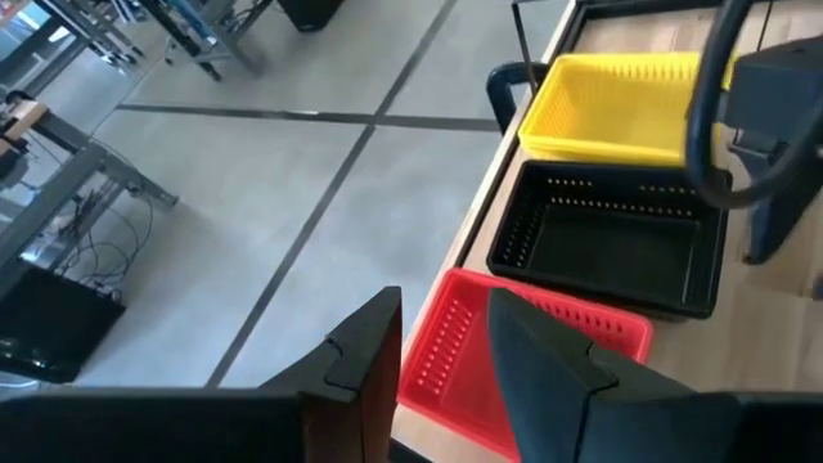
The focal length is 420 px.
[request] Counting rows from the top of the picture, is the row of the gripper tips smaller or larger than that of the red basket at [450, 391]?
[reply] The row number is smaller for the gripper tips.
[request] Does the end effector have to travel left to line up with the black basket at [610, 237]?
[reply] No
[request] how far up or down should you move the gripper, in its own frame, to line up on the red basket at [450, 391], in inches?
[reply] Move the gripper 8in down.
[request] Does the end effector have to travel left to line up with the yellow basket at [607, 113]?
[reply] No
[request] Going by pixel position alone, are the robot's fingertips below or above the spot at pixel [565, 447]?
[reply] The robot's fingertips appear above the spot at pixel [565, 447] in the photo.
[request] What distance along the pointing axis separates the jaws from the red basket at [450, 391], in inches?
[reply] About 8in along the axis.
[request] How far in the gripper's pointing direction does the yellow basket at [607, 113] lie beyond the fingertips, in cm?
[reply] Looks like 37cm.
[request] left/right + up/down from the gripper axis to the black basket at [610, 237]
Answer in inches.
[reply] The gripper should go 7in right and 3in down.
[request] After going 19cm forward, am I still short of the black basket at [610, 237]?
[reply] Yes
